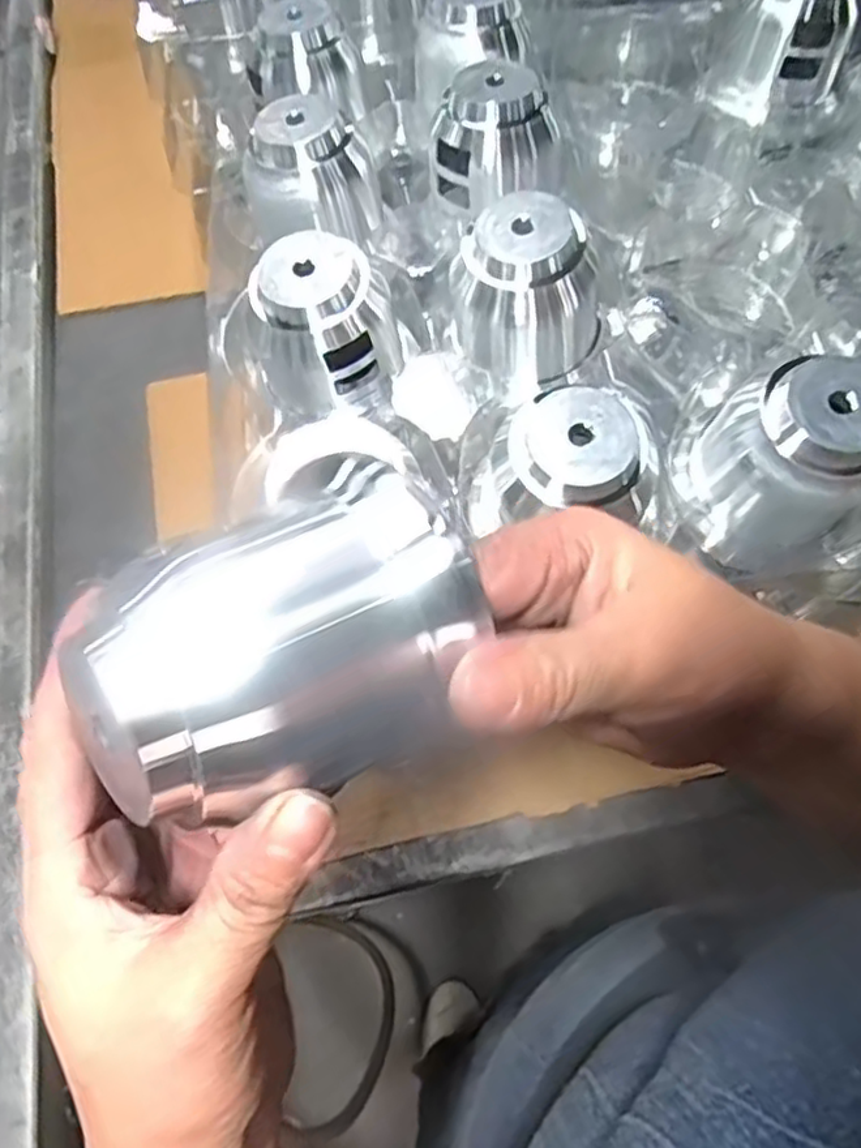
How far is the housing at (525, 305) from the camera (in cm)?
40.3
